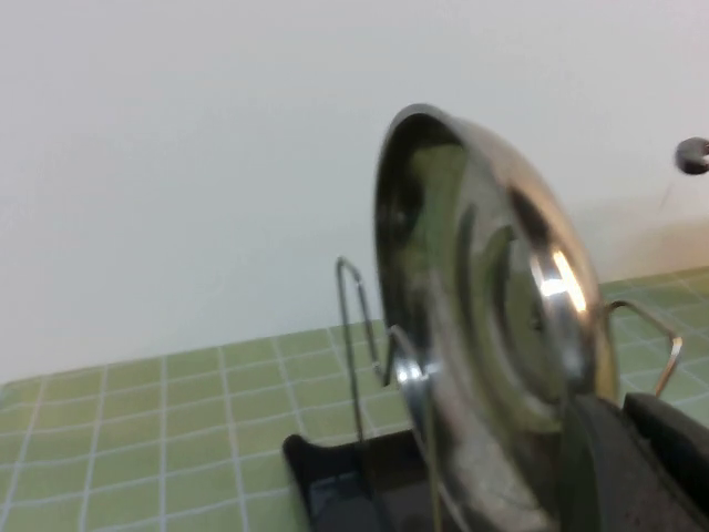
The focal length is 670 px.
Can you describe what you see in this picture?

A shiny round metal lid or shallow pan stands tilted in a wire rack with a black tray, on a green tiled surface in front of a plain white wall, with dark gripper fingers at the lower right.

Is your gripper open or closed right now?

My gripper looks closed or nearly closed, as its dark fingers at the lower right are close together.

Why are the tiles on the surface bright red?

The tiles aren't red; they are green with pale grout lines.

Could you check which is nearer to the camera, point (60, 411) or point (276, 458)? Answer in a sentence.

It looks like point (276, 458) is nearer.

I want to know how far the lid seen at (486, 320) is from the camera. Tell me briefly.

Somewhere near 0.373 meters.

